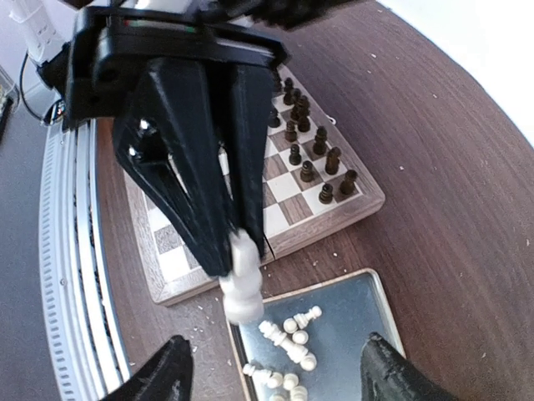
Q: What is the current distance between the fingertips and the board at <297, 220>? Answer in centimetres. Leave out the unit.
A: 21.6
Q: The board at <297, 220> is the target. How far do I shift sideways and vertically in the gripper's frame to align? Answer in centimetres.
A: right by 2.6 and down by 5.7
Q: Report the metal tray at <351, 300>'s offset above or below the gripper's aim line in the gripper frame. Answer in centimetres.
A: down by 12.7
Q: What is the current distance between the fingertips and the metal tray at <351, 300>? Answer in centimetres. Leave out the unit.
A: 21.7
